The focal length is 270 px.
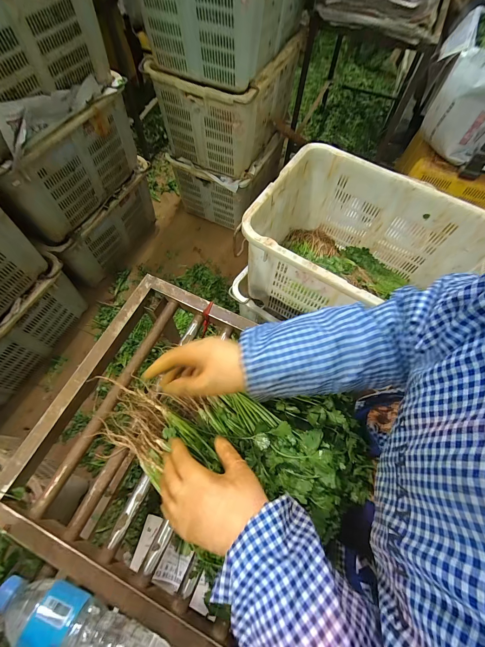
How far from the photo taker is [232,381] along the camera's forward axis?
0.320 metres

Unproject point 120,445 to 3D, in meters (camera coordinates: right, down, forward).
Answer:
(-0.190, 0.190, 0.421)

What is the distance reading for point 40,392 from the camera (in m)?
1.232

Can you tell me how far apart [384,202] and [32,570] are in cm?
119.5

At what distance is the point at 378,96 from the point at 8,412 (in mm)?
3077

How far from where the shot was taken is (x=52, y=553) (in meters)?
0.365

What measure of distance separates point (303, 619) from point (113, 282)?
152.3 centimetres

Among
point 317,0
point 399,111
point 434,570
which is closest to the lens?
point 434,570

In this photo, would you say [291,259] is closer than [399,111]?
Yes

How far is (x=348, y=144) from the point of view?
1.956 meters

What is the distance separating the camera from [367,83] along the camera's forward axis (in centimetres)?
212.2

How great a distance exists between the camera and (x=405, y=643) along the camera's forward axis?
18.9 centimetres

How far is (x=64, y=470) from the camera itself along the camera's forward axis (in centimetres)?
41.0

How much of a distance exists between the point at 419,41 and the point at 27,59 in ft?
4.649

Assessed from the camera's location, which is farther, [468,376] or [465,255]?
[465,255]

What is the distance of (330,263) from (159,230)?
1130 mm

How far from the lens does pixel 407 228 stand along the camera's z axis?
0.927 metres

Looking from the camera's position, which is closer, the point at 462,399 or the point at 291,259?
the point at 462,399

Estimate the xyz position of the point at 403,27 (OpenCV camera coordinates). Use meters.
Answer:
(0.609, -1.116, 1.021)

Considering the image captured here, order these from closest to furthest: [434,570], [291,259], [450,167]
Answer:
[434,570]
[291,259]
[450,167]

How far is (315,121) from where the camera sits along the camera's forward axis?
79.52 inches

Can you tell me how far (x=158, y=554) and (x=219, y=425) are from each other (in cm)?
19.3

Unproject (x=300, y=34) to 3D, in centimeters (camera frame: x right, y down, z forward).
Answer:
(26.0, -130.0, 121.7)
